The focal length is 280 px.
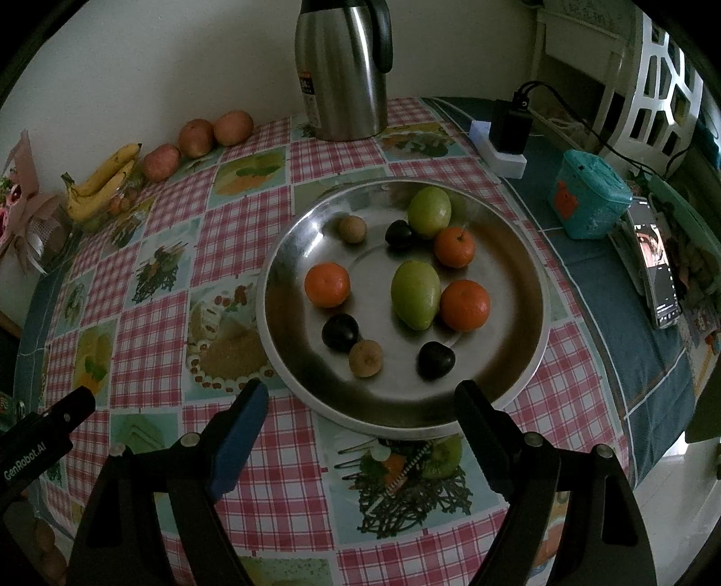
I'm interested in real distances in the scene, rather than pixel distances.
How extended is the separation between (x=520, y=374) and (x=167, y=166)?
594 millimetres

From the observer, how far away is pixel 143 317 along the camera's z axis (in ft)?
0.819

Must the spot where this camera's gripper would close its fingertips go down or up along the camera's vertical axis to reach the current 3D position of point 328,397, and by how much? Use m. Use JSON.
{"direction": "down", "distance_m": 0.021}

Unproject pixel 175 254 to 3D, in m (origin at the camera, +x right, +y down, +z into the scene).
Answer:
(-0.232, -0.070, 0.288)

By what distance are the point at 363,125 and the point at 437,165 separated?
0.129m

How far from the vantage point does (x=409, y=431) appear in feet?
0.498

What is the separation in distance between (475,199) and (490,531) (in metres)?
0.281

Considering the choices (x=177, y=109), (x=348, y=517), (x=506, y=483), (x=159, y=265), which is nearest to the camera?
(x=506, y=483)

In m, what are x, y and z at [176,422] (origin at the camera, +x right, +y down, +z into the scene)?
(-0.165, 0.101, 0.194)

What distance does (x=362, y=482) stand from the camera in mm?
164

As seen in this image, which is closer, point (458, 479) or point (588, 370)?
point (458, 479)

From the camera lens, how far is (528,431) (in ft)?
0.543

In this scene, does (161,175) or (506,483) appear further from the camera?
(161,175)

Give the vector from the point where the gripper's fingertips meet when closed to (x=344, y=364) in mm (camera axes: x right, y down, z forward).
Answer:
(-13, 5, 77)

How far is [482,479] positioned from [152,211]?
54.4cm

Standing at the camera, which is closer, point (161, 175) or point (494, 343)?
point (494, 343)

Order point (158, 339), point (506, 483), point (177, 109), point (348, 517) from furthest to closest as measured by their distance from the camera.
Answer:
point (177, 109) > point (158, 339) > point (348, 517) > point (506, 483)

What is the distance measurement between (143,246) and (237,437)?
0.382 meters

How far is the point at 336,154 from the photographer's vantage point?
0.337m

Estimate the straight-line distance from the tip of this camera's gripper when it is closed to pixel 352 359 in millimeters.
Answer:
63

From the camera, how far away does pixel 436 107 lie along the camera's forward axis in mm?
401

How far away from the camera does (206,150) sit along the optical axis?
397 millimetres

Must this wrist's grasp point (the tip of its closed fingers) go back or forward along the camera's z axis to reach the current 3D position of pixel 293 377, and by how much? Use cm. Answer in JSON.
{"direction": "forward", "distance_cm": 4.5}

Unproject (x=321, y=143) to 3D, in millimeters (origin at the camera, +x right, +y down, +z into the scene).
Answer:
(-58, -253, 363)

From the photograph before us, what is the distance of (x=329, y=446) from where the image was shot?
180mm

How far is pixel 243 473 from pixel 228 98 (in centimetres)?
57.9

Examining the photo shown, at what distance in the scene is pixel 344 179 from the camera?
0.310 m
